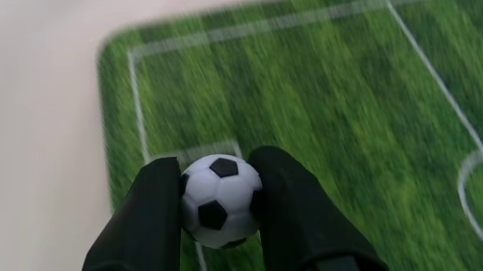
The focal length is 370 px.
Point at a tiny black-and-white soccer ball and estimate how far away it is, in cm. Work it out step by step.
Location: (220, 198)
Edge pixels: (221, 154), (221, 247)
Size in the image = 247 - 154 = 93 px
Actual size ~ 2.2 cm
Depth = focal length * actual size / size in the image = 370 * 2.2 / 93 = 8.8 cm
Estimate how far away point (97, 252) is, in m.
0.06
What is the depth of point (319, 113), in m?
0.13
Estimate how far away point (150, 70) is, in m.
0.15
